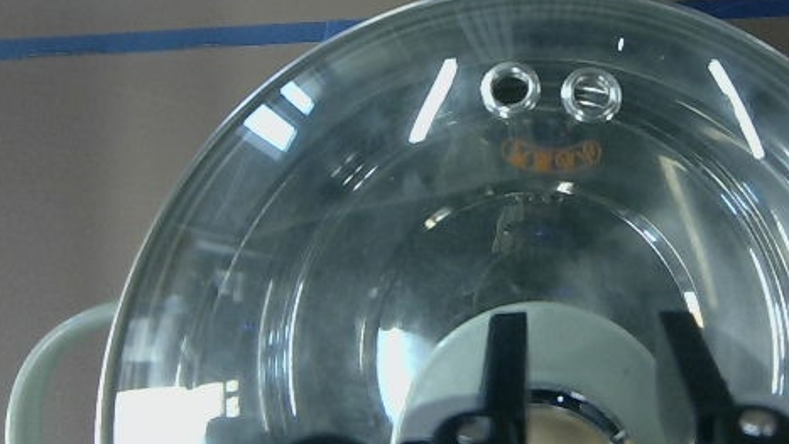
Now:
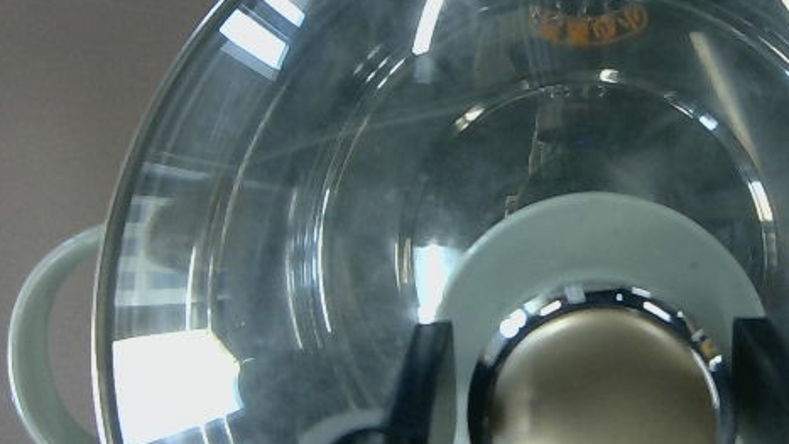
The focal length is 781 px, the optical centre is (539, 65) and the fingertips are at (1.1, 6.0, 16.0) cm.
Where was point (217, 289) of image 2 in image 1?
[204, 352]
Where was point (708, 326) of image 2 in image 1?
[633, 428]
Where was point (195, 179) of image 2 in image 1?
[203, 250]
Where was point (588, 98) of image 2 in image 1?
[548, 203]
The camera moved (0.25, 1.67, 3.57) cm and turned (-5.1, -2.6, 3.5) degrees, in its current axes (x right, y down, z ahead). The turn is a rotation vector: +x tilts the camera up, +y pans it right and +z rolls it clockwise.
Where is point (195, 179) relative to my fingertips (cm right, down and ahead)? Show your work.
Same point in image 1: (203, 250)
Lens distortion: small
Corrected for the turn = (203, 250) rotated by (5.1, 2.6, -3.5) degrees = (259, 194)
Parallax in x = 259 − 195 = 64 px
Pixels from centre = 259 − 539 = -280 px
Depth = (focal length × move right − pixels from centre × move ahead) ÷ parallax = (781 × 0.25 − (-280) × 3.57) ÷ 64 = (195.25 − (-999.6)) ÷ 64 = 1194.85 ÷ 64 = 18.7 cm
Right of the camera = (x − centre x) × depth ÷ focal length = (195 − 539) × 18.7 ÷ 781 = -8.2 cm
Down from the camera = (y − centre y) × depth ÷ focal length = (179 − 65) × 18.7 ÷ 781 = 2.7 cm
From the fingertips = (right, down, depth) − fingertips = (-8.2, 2.7, 18.7) − (1.1, 6.0, 16.0) = (-9.3, -3.3, 2.7) cm
Would closing now pinch that exact spot? no
